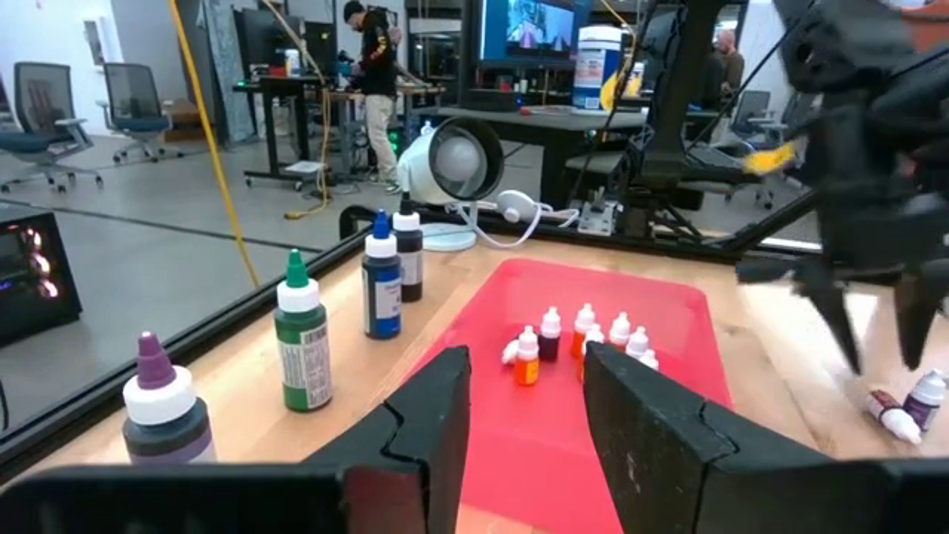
### If things can only be pushed rightward in the camera's view, which of the green-capped bottle near (x=301, y=312) or the small food coloring bottle near (x=525, y=364) should be pushed to widen the gap between them? Answer in JSON.
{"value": "the small food coloring bottle"}

### From the camera's view, does putting your hand on the left side of the green-capped bottle near (x=301, y=312) and pushing move the green-capped bottle near (x=301, y=312) toward the small food coloring bottle near (x=525, y=364)? Answer in JSON.
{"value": "yes"}

